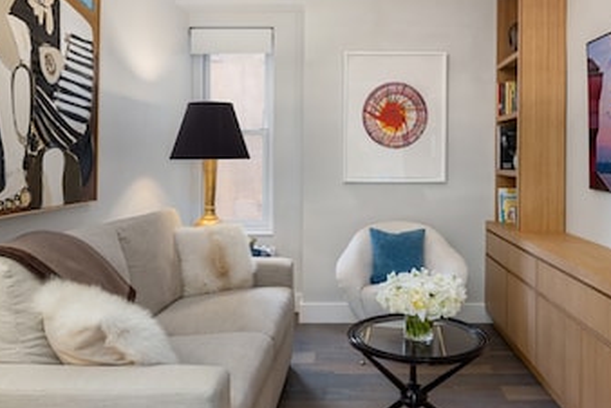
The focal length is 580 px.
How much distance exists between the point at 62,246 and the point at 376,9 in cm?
319

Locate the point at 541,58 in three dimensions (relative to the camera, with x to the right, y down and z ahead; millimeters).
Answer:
(1597, -980, 3712)

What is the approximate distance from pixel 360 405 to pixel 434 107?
94.5 inches

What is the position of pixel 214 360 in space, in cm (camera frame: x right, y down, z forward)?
(-34, 60, 245)

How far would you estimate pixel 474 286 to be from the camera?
4.66 m

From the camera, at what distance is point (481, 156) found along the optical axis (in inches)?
179

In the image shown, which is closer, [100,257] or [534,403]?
[100,257]

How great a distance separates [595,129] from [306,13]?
8.13 feet

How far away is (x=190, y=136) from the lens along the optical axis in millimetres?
3877

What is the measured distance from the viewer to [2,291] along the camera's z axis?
192 cm

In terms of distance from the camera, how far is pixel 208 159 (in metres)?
3.97

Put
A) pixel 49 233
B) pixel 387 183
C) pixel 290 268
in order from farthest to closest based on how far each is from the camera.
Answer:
pixel 387 183 > pixel 290 268 > pixel 49 233

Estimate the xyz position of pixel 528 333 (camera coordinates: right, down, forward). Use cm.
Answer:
(133, 76, 343)

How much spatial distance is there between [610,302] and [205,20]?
12.4ft

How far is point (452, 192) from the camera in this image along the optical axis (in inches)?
181

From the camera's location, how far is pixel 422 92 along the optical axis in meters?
4.55

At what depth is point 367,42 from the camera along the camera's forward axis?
457cm

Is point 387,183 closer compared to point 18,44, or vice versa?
point 18,44

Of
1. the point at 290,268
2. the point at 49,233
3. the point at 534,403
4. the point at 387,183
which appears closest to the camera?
the point at 49,233

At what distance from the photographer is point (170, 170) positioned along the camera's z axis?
15.0ft

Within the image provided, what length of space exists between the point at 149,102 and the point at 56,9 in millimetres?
1360

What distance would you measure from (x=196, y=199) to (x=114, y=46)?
182cm

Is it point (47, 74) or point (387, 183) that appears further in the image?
point (387, 183)
